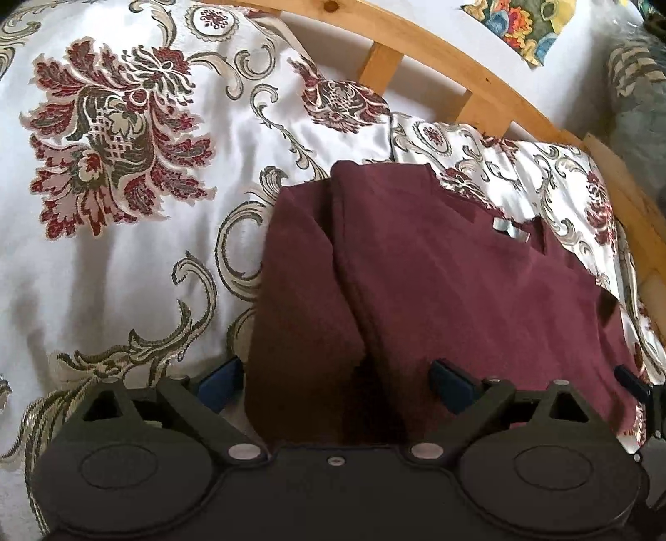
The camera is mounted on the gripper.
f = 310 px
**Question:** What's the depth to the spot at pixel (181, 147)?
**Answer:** Depth: 19 centimetres.

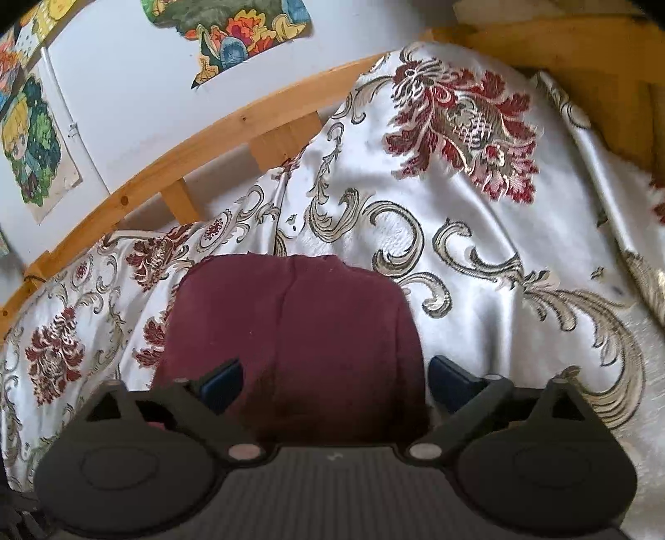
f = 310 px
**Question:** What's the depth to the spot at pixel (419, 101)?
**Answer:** Depth: 23 centimetres.

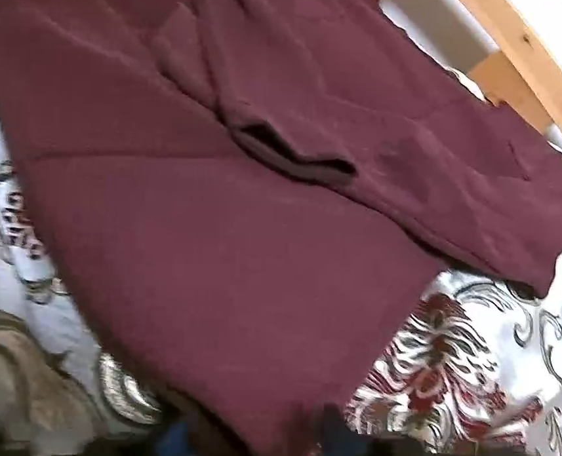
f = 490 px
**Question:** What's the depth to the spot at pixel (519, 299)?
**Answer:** Depth: 32 centimetres.

